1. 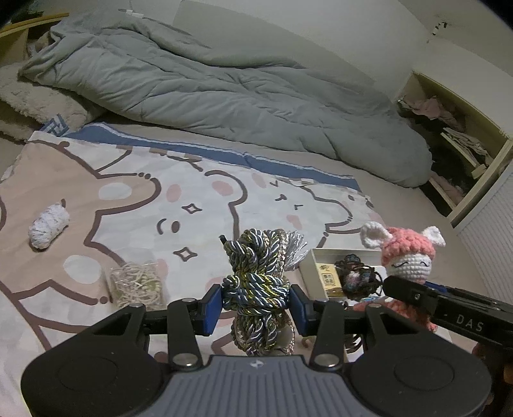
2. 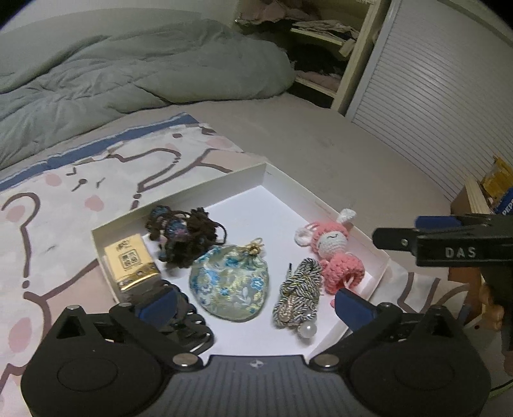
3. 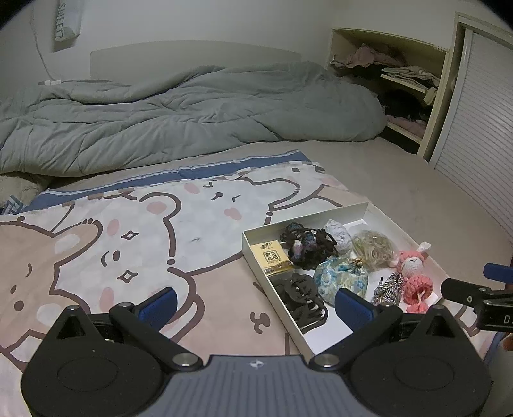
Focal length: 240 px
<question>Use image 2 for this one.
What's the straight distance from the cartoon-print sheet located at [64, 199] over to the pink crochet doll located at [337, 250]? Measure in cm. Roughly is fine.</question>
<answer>about 45 cm</answer>
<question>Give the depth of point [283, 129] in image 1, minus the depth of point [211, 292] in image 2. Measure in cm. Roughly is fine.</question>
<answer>48 cm</answer>
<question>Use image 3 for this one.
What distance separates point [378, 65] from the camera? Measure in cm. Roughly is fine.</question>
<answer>about 99 cm</answer>
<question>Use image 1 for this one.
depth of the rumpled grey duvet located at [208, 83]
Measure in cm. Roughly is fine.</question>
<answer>about 65 cm</answer>
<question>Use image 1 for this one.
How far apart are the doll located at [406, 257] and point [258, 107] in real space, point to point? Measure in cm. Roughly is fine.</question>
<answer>about 68 cm</answer>
